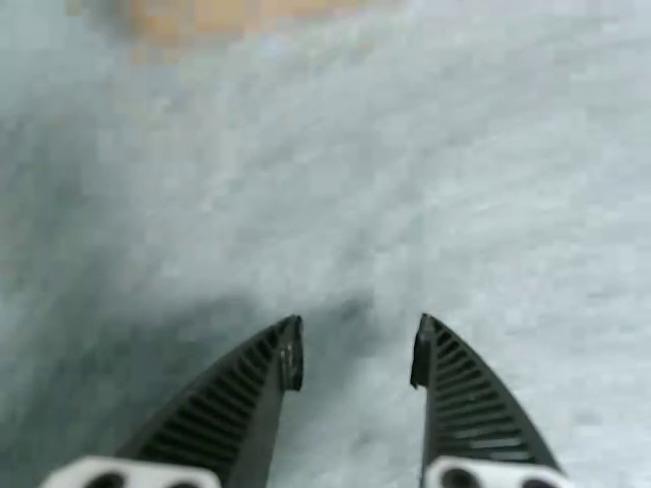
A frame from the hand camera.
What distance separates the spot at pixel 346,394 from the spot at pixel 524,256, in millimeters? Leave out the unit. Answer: 72
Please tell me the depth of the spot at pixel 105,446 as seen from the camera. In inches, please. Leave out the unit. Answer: 5.3
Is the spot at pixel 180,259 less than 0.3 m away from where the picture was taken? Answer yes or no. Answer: yes
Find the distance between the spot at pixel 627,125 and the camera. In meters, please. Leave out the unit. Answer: 0.161
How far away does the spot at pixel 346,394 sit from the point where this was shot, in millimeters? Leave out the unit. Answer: 139
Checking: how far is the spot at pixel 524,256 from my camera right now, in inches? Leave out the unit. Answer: 5.9
